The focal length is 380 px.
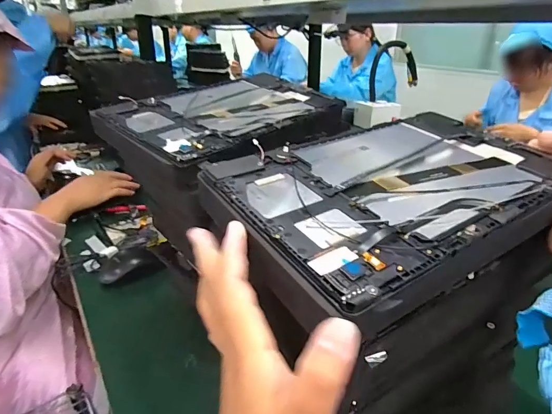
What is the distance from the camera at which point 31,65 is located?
1004mm

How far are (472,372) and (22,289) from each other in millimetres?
659

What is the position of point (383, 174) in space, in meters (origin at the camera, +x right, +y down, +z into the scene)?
(0.075, -0.022, 0.256)

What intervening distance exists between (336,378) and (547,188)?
193 millimetres

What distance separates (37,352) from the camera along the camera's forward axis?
2.451 ft

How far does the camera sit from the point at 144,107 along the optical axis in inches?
16.35

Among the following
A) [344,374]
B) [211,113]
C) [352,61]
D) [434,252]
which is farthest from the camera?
[352,61]

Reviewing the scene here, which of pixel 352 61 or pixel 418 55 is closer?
pixel 352 61

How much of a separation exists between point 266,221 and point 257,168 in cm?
6.1

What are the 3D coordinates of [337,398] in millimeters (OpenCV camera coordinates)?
(24, 75, 147)

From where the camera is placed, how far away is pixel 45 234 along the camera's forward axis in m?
0.682

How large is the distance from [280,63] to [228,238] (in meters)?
2.519

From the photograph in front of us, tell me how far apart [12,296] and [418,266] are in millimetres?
665

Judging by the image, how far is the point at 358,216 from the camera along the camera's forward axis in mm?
212

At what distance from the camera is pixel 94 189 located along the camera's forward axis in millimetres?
793

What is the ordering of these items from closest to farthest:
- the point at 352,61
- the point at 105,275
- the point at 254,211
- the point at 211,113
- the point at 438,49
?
the point at 254,211 < the point at 211,113 < the point at 105,275 < the point at 352,61 < the point at 438,49

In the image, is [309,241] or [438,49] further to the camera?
[438,49]

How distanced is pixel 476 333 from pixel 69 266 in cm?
61.5

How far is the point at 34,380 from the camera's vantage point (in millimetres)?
709

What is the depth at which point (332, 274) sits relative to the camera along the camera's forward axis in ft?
0.560

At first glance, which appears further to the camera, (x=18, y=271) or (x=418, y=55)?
(x=418, y=55)

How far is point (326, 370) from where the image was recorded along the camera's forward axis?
14.5cm

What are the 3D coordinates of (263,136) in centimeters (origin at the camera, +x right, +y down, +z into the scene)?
(-1.1, -6.9, 37.2)
